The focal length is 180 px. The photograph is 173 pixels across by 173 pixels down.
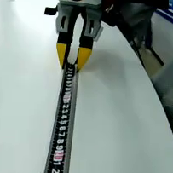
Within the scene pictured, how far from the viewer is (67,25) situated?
13.14 inches

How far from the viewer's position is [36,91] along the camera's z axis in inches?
11.19

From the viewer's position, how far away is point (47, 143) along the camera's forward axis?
207 millimetres

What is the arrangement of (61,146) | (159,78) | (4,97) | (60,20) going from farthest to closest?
(159,78) > (60,20) > (4,97) > (61,146)

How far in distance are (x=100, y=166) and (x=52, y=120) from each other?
0.297 feet

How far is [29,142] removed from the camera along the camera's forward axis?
20.2 cm

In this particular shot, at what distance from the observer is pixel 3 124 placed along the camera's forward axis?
21.9 centimetres

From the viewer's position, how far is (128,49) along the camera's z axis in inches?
20.10

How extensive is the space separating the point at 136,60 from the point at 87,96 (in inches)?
8.97

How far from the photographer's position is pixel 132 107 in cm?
29.6

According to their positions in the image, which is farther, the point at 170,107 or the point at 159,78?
the point at 159,78

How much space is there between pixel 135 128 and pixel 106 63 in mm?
186

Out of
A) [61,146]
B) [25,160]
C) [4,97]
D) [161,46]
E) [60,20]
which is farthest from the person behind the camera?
[161,46]

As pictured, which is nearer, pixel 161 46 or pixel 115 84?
pixel 115 84

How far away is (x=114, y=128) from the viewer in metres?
0.249

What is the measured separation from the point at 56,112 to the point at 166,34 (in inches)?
96.59

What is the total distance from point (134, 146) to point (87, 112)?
84 millimetres

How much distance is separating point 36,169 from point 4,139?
0.059 metres

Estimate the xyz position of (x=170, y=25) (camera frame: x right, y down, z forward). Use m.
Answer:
(1.149, -0.889, 2.168)

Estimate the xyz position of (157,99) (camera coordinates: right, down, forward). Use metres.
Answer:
(0.138, 0.017, 0.334)

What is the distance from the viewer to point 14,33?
498mm

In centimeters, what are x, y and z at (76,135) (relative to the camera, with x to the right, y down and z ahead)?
(-1.3, 6.2, 22.6)
